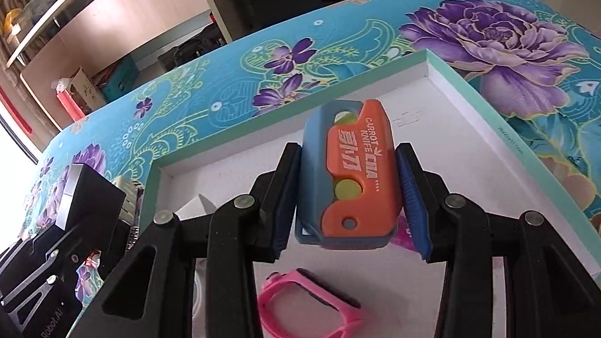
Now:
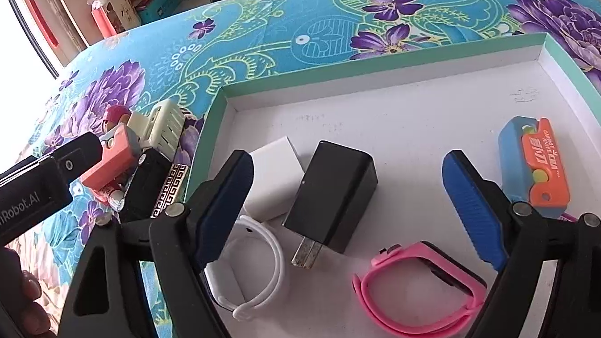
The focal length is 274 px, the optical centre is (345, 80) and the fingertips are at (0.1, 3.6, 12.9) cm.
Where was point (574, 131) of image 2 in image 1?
[468, 141]
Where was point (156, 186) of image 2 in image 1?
[121, 246]
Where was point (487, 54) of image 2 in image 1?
[372, 84]
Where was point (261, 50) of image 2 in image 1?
[186, 121]
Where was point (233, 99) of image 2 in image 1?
[165, 168]
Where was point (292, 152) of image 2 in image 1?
[201, 206]
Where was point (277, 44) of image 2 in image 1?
[198, 114]
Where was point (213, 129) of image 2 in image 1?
[152, 196]
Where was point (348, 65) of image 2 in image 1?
[248, 123]
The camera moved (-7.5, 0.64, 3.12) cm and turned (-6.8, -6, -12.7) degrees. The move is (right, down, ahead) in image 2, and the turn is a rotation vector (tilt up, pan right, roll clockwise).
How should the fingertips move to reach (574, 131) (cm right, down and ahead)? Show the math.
Match in image 1: (468, 141)
Lens distortion: too large to triangulate
Depth by eye ≈ 15.4 cm
Right of the camera ≈ 17.7 cm
Down from the camera ≈ 3.9 cm
Offset = (right, down, depth) - fingertips = (17.7, 3.9, 15.4) - (0.1, 3.6, 12.9) = (17.6, 0.3, 2.5) cm
Between the fingers? no
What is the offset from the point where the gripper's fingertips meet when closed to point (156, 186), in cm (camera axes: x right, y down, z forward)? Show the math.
Match in image 1: (121, 246)
Lens distortion: too large to triangulate
Depth by eye ≈ 16.6 cm
Right of the camera ≈ -15.0 cm
Down from the camera ≈ 8.4 cm
Offset = (right, down, depth) - fingertips = (-15.0, 8.4, 16.6) - (0.1, 3.6, 12.9) = (-15.1, 4.8, 3.7) cm
Between the fingers? no
